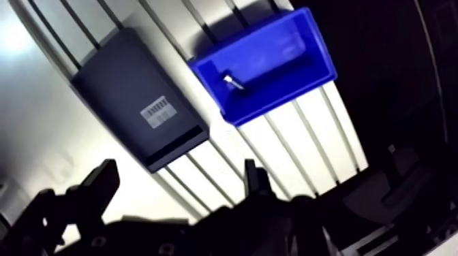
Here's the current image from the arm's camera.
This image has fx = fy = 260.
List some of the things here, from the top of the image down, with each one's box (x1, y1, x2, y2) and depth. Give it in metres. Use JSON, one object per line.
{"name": "blue plastic bin", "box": [189, 8, 337, 127], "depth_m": 0.380}
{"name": "dark gray box", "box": [72, 29, 209, 172], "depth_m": 0.379}

